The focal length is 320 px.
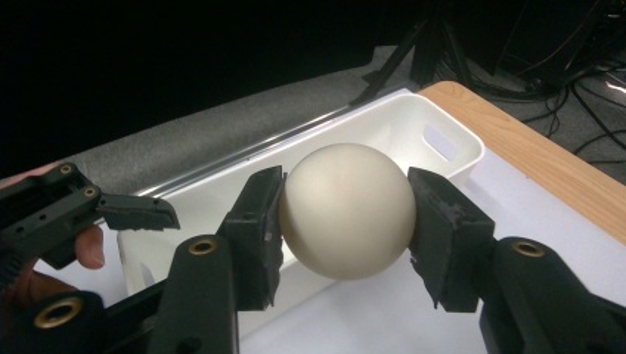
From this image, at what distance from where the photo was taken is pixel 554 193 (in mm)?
362

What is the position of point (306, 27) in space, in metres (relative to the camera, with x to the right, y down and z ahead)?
(-0.022, -0.542, 1.162)

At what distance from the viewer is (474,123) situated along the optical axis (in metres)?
0.44

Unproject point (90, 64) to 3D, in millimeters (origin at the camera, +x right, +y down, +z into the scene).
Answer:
(-663, -336, 953)

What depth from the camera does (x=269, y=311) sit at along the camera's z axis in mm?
245

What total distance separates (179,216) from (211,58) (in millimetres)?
985

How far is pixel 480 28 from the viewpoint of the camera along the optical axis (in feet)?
4.33

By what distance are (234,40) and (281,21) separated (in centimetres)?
17.7

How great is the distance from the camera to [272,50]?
1.18 meters

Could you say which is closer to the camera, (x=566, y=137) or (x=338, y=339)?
(x=338, y=339)

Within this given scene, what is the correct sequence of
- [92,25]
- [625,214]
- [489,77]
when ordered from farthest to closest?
[489,77] > [92,25] > [625,214]

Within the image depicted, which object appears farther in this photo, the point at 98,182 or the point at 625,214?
the point at 98,182

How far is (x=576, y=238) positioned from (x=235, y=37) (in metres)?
1.07

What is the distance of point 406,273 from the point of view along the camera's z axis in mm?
291

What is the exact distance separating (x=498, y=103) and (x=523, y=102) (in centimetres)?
10.9

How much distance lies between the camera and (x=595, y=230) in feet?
1.01

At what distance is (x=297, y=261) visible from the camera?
205mm

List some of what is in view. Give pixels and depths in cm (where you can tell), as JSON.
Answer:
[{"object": "bin", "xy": [391, 126], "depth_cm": 32.7}, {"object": "cream ball", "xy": [347, 189]}]
